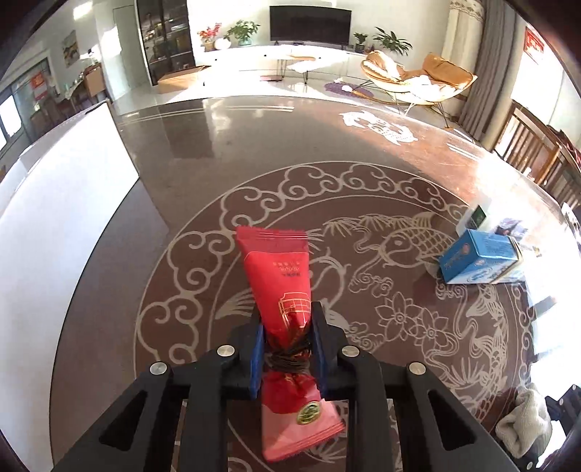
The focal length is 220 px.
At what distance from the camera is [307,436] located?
7.4 centimetres

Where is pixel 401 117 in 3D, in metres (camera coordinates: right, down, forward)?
(0.197, -0.226, 0.291)

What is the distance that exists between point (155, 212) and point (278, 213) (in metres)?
0.108

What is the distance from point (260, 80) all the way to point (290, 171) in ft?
8.095

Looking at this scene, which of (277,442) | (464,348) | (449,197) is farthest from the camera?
(449,197)

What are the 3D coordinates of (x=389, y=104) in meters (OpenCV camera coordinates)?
(0.930, -1.306, 1.508)

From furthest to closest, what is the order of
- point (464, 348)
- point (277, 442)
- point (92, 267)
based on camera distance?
1. point (92, 267)
2. point (464, 348)
3. point (277, 442)

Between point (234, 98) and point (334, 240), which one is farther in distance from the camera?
point (234, 98)

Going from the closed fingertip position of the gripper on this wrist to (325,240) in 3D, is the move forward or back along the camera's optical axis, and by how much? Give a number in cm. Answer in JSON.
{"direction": "forward", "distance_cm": 2.4}

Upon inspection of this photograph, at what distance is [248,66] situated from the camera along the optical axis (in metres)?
1.847

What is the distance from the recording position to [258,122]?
25.3cm

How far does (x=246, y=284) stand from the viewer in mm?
137

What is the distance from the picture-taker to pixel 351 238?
0.156 metres

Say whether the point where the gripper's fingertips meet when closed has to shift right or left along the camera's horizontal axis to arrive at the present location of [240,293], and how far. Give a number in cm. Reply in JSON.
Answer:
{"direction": "left", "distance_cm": 2.7}

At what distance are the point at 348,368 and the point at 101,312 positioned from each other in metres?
0.168

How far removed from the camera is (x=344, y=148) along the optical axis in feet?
0.724

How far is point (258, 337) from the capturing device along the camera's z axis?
0.290ft

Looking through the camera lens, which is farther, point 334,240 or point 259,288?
point 334,240

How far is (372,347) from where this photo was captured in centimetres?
11.5

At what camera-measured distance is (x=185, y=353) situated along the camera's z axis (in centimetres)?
11.2

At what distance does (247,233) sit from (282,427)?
9.9 centimetres

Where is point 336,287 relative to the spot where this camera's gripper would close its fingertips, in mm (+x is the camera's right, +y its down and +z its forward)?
(32, -13, 6)

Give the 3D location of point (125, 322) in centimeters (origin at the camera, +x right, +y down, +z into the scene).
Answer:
(-10.9, 4.9, 11.9)

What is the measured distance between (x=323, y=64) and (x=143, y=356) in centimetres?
262.0

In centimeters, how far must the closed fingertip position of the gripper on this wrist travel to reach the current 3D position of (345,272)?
4.6

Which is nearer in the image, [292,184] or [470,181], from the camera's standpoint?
[292,184]

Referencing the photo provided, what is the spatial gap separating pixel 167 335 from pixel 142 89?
4.166 meters
